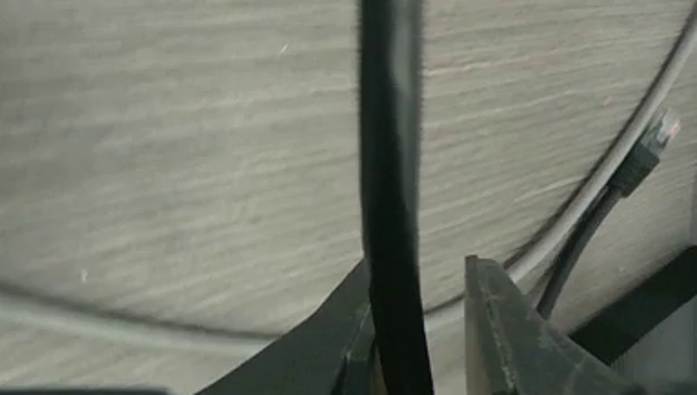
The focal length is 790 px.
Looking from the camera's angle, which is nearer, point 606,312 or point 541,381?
point 541,381

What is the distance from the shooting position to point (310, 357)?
9.4cm

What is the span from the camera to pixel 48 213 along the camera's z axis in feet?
0.62

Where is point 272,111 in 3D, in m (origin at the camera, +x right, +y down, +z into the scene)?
(-0.020, -0.024, 0.220)

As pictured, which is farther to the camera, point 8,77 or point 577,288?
point 577,288

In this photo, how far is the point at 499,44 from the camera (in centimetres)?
26.8

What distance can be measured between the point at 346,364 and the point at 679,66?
29.3 cm

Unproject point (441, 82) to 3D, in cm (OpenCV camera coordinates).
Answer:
(3.1, -3.8, 25.5)

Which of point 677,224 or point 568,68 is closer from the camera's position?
point 568,68

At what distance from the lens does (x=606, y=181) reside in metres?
0.33

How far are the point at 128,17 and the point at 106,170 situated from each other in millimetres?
37

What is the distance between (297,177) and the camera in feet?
0.75

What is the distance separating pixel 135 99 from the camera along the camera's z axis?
196mm

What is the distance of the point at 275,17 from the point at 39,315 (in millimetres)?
94

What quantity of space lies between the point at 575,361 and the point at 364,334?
0.03m

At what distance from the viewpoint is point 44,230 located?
0.19m

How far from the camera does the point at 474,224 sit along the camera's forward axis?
0.28 metres
